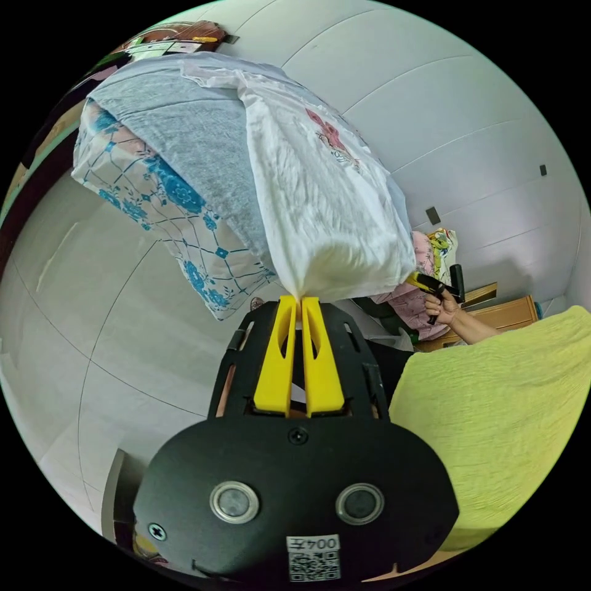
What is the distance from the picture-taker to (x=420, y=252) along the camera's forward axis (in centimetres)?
133.7

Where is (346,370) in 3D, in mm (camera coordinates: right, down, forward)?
(21, 31, 72)

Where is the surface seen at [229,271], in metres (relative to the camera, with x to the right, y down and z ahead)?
(-0.116, -0.051, 0.276)

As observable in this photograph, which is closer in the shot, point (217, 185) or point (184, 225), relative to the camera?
point (217, 185)

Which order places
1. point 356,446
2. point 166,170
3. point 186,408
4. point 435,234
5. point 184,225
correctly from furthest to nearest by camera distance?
point 435,234 → point 186,408 → point 184,225 → point 166,170 → point 356,446

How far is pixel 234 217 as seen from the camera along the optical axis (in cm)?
18.9

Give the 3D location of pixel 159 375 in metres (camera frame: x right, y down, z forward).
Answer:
(-0.909, 0.486, 0.848)

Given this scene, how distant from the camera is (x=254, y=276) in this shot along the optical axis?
30.7cm

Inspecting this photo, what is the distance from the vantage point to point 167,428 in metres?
0.76

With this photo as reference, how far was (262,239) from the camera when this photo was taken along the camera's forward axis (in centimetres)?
21.2

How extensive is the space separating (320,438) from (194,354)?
124.1 centimetres

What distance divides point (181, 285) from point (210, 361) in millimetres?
561

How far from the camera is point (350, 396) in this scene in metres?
0.06

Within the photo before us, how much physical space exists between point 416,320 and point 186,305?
7.680 ft

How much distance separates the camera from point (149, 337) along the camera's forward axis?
86.7cm

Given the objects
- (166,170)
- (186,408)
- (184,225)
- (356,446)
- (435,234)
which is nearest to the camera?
(356,446)

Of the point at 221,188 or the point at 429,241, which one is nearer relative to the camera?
the point at 221,188

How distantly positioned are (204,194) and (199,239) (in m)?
0.10

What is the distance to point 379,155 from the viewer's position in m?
1.10

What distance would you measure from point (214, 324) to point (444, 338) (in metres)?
2.91

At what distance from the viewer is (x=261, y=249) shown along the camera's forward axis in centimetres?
21.5

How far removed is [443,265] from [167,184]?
74.18 inches

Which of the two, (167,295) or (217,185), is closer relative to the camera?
(217,185)
